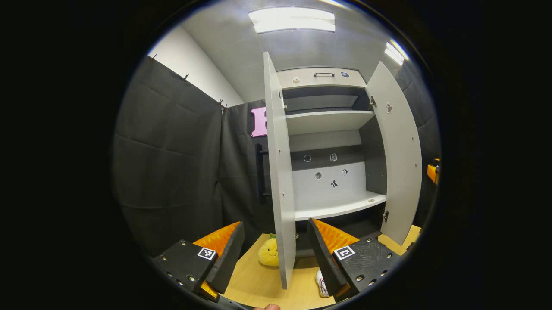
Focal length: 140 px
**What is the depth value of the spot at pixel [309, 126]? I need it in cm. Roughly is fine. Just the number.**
68

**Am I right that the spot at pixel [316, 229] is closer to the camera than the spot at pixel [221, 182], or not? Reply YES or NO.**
YES

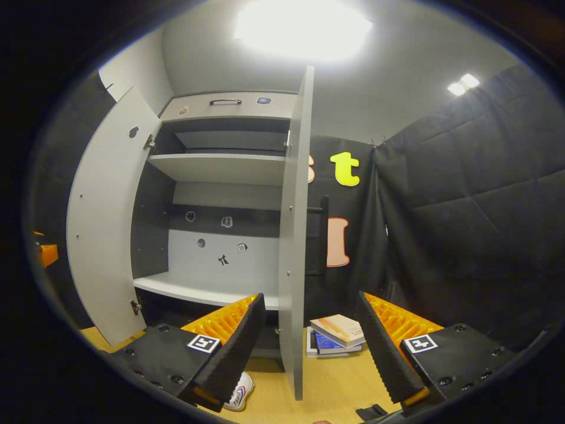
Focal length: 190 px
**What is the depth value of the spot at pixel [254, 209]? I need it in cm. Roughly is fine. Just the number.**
78

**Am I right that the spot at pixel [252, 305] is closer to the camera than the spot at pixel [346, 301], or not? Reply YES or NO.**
YES

